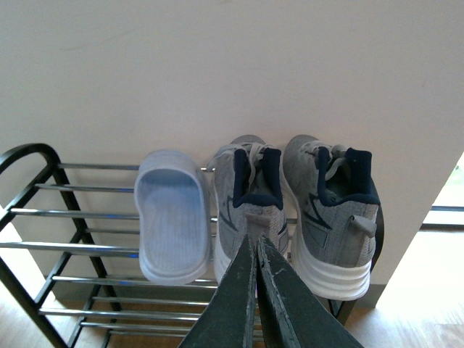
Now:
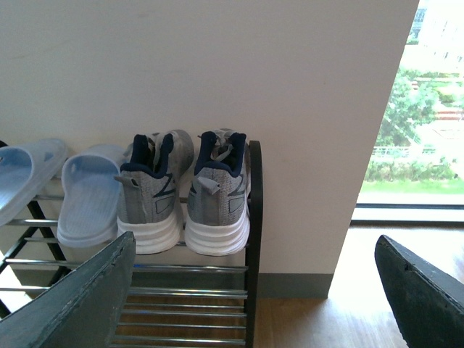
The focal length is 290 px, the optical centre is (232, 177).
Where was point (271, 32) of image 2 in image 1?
[279, 25]
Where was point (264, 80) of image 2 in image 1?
[271, 79]
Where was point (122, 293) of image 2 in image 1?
on the gripper
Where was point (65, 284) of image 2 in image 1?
on the gripper
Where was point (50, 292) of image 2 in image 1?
on the gripper
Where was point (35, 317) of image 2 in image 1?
on the gripper
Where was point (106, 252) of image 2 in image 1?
on the gripper
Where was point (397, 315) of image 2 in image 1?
on the gripper
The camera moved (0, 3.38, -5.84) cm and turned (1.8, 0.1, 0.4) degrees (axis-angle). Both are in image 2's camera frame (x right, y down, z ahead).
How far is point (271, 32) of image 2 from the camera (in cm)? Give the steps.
In image 1: (279, 25)
Lens distortion: small
Without the rotation = (279, 25) rotated by (-1.8, -0.1, -0.4) degrees = (277, 36)
Shift in x = 277 - 271 = 6 px, too small to triangulate
Depth ≈ 45.3 cm
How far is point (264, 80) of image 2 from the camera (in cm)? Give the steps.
In image 1: (271, 79)
Lens distortion: small
Without the rotation = (271, 79) rotated by (-1.8, -0.1, -0.4) degrees = (269, 89)
Shift in y = 89 - 80 = 9 px, too small to triangulate
Depth ≈ 49.6 cm
